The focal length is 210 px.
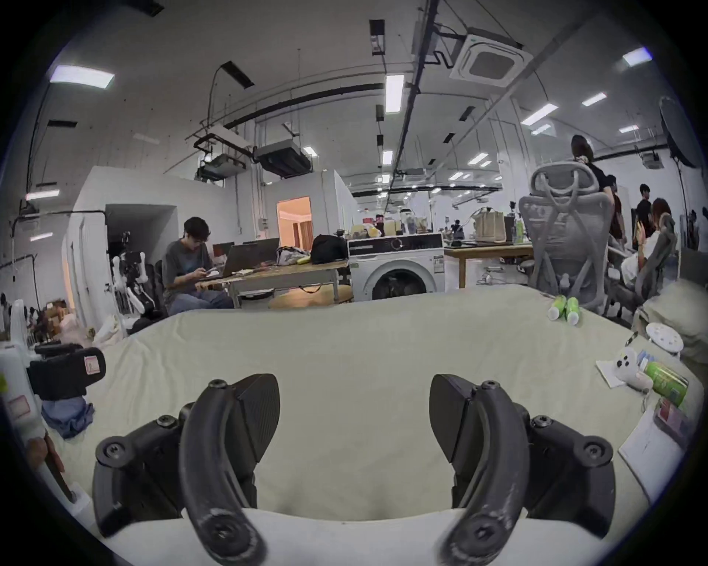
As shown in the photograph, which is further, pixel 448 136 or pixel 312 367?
pixel 448 136

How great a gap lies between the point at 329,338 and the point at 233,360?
0.285m

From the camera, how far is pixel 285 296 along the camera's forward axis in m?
1.830

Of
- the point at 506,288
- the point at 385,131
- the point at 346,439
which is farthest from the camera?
the point at 385,131

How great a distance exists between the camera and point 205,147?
3599mm

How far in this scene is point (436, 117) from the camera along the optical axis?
216.71 inches

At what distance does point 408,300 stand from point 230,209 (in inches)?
247.28

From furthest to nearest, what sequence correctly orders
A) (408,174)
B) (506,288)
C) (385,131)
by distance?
(408,174), (385,131), (506,288)

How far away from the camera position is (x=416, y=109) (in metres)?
5.069

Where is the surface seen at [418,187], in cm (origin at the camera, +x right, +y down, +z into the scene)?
(248.4, -367.5, 726.2)

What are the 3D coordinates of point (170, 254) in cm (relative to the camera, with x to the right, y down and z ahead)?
(-148.7, -23.4, 126.8)

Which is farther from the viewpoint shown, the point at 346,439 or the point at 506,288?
the point at 506,288

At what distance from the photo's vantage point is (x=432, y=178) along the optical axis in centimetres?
736.9

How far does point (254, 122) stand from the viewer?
4.552m

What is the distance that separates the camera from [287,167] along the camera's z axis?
16.494 feet

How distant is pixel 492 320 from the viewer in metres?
0.549

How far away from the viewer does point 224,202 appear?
503.7cm

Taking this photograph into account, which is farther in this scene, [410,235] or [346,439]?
[410,235]

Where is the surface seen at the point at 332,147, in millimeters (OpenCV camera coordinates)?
(-815, -5265, 6999)

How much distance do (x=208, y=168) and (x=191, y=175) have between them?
27.72 inches

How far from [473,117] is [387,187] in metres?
4.430

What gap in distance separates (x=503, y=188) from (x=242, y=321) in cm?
718.8

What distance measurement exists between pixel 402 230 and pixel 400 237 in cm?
14.1
